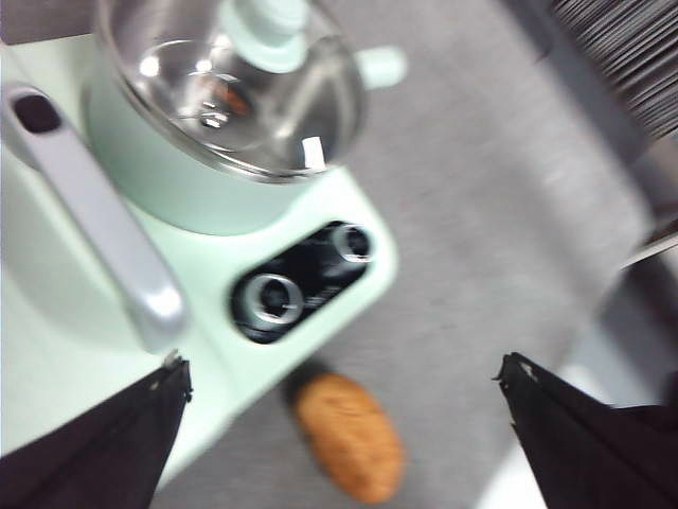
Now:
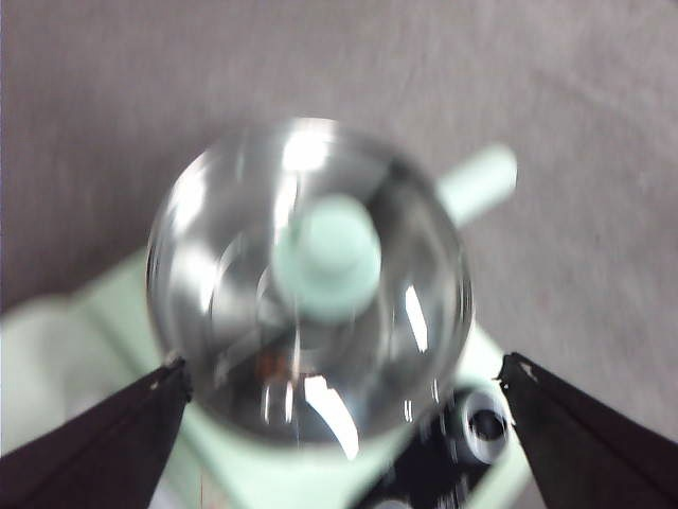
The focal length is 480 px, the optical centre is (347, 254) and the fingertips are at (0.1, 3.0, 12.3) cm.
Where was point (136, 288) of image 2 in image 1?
[53, 56]
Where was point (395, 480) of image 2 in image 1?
[280, 265]
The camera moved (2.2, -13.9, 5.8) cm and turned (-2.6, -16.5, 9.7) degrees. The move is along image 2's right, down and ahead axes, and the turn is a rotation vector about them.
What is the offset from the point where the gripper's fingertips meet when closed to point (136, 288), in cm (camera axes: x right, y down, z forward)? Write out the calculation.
Same point in image 1: (53, 56)
Lens distortion: small
Without the rotation = (53, 56) rotated by (2.6, 16.5, -9.7) degrees = (189, 93)
Shift in y = 93 - 288 = -195 px
Pixels from centre = 93 - 254 = -161 px
Depth = (focal length * move down - pixels from centre * move ahead) / shift = (480 * (-13.9) - (-161) * 5.8) / (-195) = (-6672 - (-933.8)) / (-195) = -5738.2 / (-195) = 29.4 cm
Right of the camera = (x - centre x) * depth / focal length = (136 - 347) * 29.4 / 480 = -12.9 cm
Down from the camera = (y - centre y) * depth / focal length = (288 - 254) * 29.4 / 480 = 2.1 cm
From the fingertips = (right, down, depth) - fingertips = (-12.9, 2.1, 29.4) - (0.1, 3.0, 12.3) = (-13.0, -0.9, 17.1) cm
Is that point where the fingertips would close? no
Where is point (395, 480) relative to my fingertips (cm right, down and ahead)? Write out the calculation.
Same point in image 1: (280, 265)
Lens distortion: small
Without the rotation = (280, 265) rotated by (2.6, 16.5, -9.7) degrees = (420, 243)
Shift in y = 243 - 480 = -237 px
Pixels from centre = 243 - 254 = -11 px
Depth = (focal length * move down - pixels from centre * move ahead) / shift = (480 * (-13.9) - (-11) * 5.8) / (-237) = (-6672 - (-63.8)) / (-237) = -6608.2 / (-237) = 27.9 cm
Right of the camera = (x - centre x) * depth / focal length = (395 - 347) * 27.9 / 480 = 2.8 cm
Down from the camera = (y - centre y) * depth / focal length = (480 - 254) * 27.9 / 480 = 13.1 cm
From the fingertips = (right, down, depth) - fingertips = (2.8, 13.1, 27.9) - (0.1, 3.0, 12.3) = (2.7, 10.1, 15.6) cm
Is that point where the fingertips would close? no
